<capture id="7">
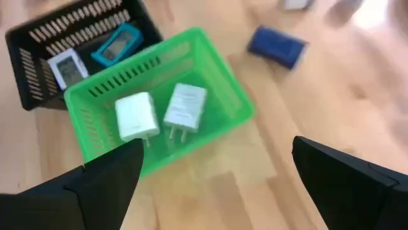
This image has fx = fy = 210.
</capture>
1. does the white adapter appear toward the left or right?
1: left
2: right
1
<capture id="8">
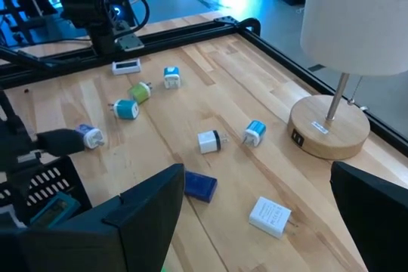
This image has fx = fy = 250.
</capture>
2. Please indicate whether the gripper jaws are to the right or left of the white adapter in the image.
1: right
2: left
2
